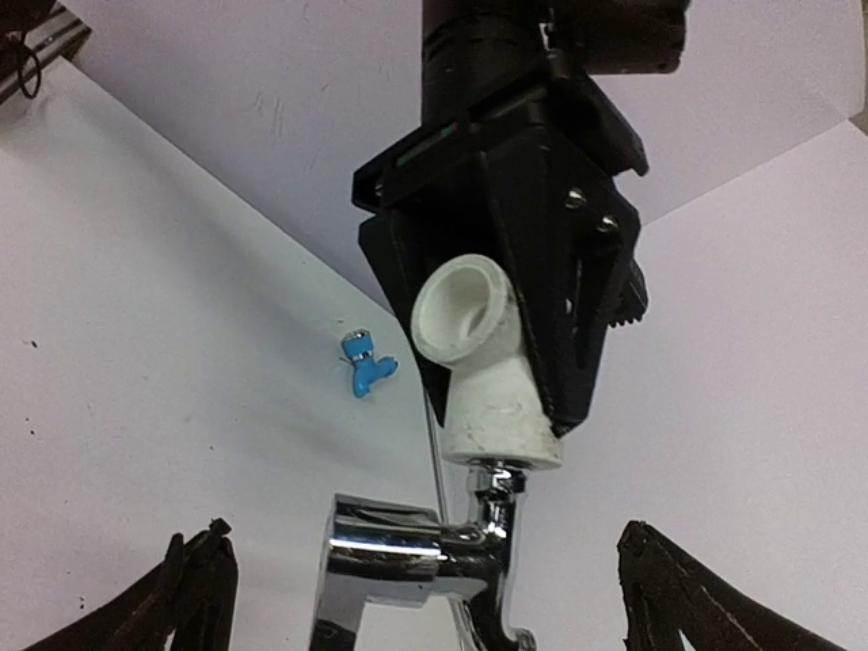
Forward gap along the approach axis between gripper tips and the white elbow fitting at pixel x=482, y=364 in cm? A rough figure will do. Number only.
5
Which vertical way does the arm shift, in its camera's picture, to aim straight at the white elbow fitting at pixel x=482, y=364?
up
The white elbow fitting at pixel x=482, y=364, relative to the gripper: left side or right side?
right
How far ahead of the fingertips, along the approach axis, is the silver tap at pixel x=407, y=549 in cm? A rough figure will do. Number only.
1
